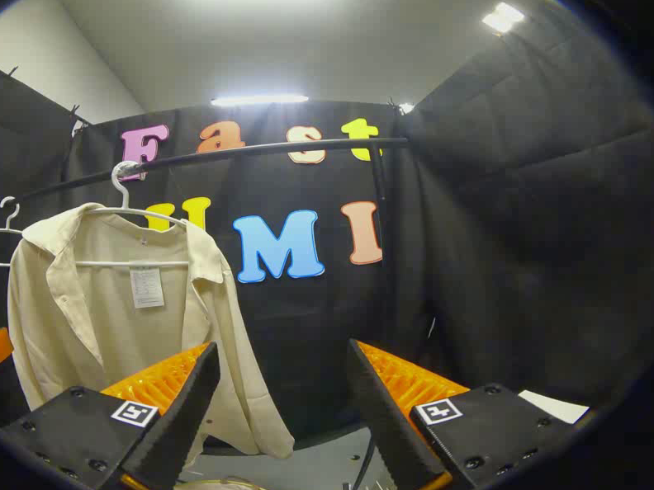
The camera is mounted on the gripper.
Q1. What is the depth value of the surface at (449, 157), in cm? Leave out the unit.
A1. 90.1

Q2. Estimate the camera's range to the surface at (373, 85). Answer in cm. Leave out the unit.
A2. 245.1

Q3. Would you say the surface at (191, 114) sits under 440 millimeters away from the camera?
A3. no

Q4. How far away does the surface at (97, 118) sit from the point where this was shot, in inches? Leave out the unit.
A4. 54.9

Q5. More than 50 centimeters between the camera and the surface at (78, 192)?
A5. yes

